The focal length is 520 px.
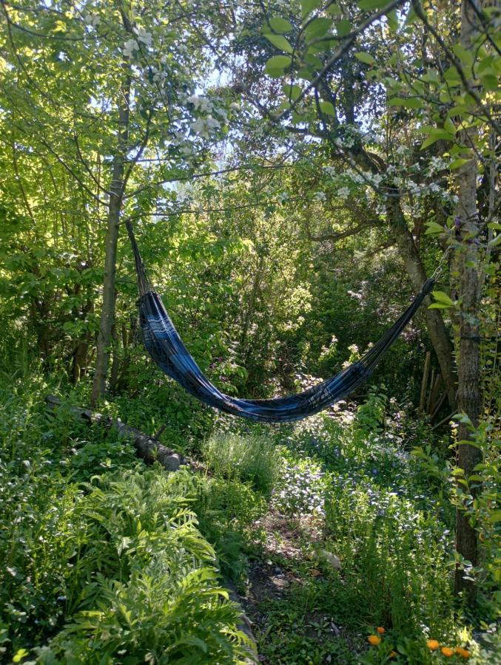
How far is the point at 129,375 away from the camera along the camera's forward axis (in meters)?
3.86

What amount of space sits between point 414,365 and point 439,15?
438 centimetres

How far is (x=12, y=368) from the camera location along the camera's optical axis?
329 centimetres

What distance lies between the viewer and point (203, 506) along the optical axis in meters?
2.04

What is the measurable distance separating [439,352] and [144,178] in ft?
9.13

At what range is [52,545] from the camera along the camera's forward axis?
148cm

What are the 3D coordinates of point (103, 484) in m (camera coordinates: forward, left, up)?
(2.01, 0.57, -0.59)

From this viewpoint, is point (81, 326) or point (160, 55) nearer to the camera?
point (160, 55)

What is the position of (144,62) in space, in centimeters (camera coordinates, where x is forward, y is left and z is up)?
(195, 40, 102)

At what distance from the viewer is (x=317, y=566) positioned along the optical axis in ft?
7.00

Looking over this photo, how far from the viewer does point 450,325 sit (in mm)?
4680

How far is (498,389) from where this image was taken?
1961 millimetres

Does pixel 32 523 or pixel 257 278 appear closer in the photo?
pixel 32 523

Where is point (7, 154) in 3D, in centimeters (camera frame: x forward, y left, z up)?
(345, 162, 119)

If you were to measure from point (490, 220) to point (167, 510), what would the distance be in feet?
4.31

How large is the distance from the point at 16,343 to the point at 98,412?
108 centimetres

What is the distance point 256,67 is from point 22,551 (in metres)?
3.78

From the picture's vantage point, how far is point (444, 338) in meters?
4.34

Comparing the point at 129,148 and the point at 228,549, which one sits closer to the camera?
the point at 228,549

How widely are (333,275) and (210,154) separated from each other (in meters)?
4.20

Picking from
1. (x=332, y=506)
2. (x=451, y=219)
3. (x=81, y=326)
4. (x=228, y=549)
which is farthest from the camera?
(x=81, y=326)

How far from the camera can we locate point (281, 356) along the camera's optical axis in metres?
5.84

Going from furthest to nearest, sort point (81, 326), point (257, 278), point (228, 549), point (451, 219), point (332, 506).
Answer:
point (257, 278) > point (81, 326) > point (332, 506) > point (228, 549) > point (451, 219)
